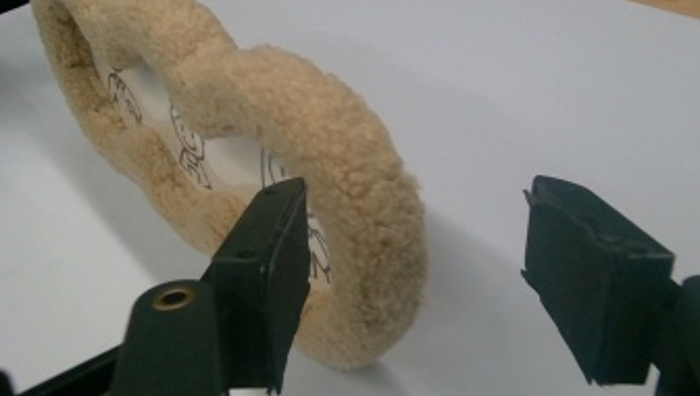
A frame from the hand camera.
**Question:** Next: pixel [686, 36] or pixel [232, 126], which is closer to the camera?
**Answer:** pixel [232, 126]

**Question:** Which lies at a shorter distance from the camera: pixel [217, 105] or pixel [559, 299]?
**Answer:** pixel [559, 299]

**Question:** Give me the direct distance from pixel [630, 324] to pixel [211, 224]. Measure in m.
**Answer:** approx. 0.193 m

